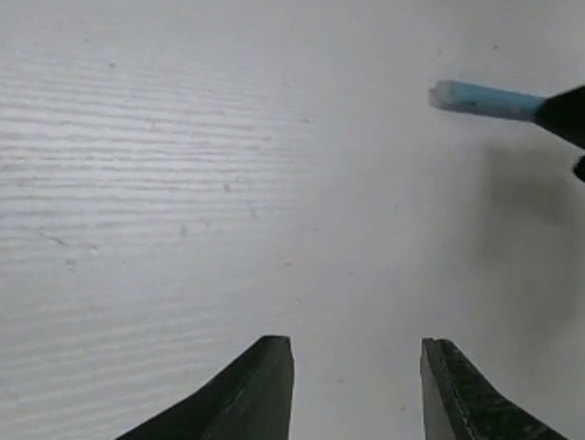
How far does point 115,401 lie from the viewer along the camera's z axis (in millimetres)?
241

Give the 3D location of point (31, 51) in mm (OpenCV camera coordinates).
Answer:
(-87, -56, 253)

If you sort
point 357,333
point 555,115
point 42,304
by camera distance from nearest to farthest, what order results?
point 42,304, point 357,333, point 555,115

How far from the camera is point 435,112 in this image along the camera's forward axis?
345mm

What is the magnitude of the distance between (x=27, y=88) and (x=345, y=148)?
12.8 centimetres

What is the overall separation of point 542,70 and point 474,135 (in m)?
0.08

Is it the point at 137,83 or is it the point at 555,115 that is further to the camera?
the point at 555,115

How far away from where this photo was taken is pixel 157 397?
24.8 centimetres

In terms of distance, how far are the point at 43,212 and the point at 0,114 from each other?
3.4cm

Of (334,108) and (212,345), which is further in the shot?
(334,108)

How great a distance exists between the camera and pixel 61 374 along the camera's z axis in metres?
0.23

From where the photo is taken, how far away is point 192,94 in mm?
280

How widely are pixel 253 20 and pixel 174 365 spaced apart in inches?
5.69

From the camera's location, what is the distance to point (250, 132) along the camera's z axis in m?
0.29

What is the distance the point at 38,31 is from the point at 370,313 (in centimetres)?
16.5

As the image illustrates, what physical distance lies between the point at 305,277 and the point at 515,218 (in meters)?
0.14

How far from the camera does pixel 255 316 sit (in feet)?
0.90

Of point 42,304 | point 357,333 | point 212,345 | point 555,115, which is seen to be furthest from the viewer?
point 555,115

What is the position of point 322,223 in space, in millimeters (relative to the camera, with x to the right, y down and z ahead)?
(13, 2, 298)

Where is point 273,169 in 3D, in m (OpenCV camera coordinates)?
(-0.007, -0.020, 0.291)

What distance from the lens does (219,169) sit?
0.916 ft

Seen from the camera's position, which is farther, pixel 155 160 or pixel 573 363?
pixel 573 363

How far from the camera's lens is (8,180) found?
24.0 cm
